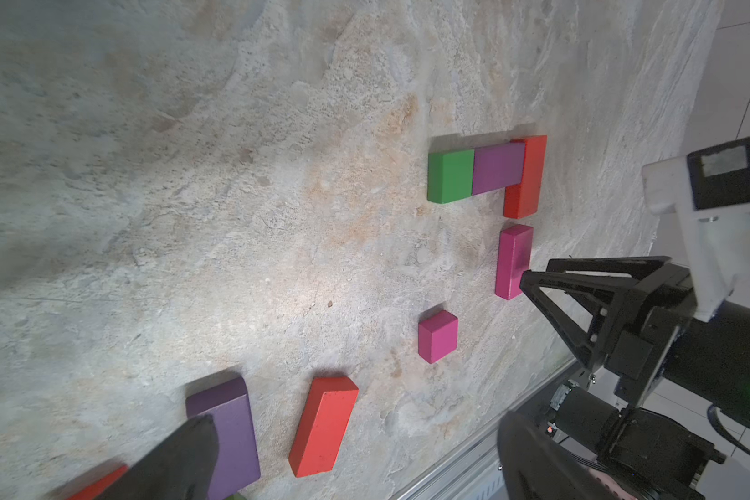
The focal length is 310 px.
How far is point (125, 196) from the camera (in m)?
0.12
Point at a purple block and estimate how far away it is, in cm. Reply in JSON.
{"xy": [223, 400], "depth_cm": 15.6}
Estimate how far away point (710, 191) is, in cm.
17.3
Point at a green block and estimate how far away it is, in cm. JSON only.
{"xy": [450, 167], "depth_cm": 19.6}
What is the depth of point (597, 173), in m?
0.34
